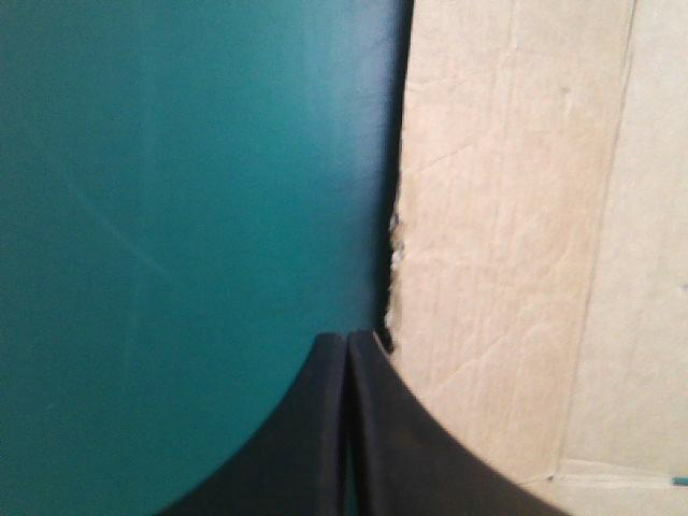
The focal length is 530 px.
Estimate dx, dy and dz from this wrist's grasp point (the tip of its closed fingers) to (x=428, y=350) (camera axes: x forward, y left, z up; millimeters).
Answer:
(112, -37, -21)

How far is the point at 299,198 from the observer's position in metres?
0.22

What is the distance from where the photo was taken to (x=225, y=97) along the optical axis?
21.7cm

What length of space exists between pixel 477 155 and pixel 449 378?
0.322ft

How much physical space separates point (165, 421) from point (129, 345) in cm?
3.8

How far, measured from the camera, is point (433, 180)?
8.77 inches

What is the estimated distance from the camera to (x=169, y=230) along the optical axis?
0.23m

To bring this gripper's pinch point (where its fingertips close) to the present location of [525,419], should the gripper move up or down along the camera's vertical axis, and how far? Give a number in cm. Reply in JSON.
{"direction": "down", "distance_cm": 5.3}

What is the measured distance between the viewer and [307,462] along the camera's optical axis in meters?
0.07

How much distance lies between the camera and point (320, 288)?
23.0 cm

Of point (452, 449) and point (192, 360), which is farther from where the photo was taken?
point (192, 360)

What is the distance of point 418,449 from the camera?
0.237ft

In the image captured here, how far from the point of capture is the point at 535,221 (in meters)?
0.23

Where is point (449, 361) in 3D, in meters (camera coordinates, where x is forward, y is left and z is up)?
(0.234, -0.048, -0.057)

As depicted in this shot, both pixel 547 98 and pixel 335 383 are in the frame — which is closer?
pixel 335 383

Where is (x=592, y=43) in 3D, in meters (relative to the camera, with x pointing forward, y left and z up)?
(0.215, -0.101, 0.075)

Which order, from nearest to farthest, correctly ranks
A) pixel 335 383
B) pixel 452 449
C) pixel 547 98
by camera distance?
pixel 452 449
pixel 335 383
pixel 547 98

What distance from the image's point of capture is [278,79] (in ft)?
0.71

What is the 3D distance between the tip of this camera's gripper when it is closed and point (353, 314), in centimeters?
11.2

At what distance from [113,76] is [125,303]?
0.10 m

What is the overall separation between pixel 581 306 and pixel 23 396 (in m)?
0.25

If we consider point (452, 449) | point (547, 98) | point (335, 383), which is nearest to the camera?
point (452, 449)

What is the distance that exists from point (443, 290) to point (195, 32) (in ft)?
0.48

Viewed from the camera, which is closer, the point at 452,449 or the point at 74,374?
the point at 452,449

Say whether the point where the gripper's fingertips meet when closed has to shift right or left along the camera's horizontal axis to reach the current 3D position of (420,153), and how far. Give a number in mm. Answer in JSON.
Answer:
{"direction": "right", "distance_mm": 32}

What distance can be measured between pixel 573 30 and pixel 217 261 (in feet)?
0.57

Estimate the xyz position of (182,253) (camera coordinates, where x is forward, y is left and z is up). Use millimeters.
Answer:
(227, 67, -9)
